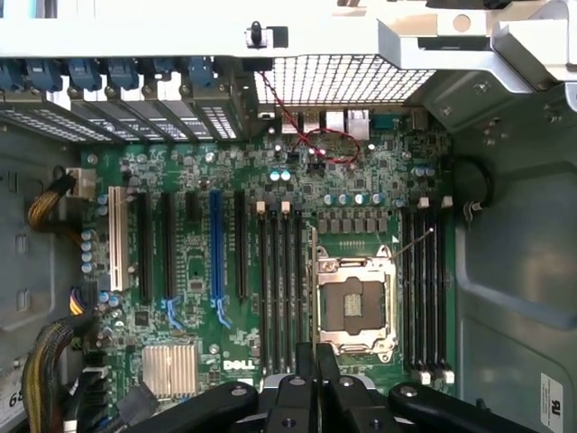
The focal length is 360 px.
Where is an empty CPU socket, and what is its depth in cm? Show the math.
Position in the image: (352, 307)
Edge pixels: (355, 257), (358, 353)
Size in pixels = sqrt((358 - 355)**2 + (353 - 257)**2) = 96 px
Physical size ~ 8.4 cm
Depth = focal length * physical size / size in pixels = 360 * 8.4 / 96 = 31.5 cm
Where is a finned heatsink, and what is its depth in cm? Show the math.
Position in the image: (170, 369)
Edge pixels: (169, 343), (171, 397)
Size in pixels = sqrt((171 - 169)**2 + (397 - 343)**2) = 54 px
Physical size ~ 4.7 cm
Depth = focal length * physical size / size in pixels = 360 * 4.7 / 54 = 31.3 cm
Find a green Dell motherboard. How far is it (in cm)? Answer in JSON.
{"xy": [197, 171], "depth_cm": 30.8}
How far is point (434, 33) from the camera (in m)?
0.175
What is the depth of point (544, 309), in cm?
20.5
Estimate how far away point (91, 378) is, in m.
0.289
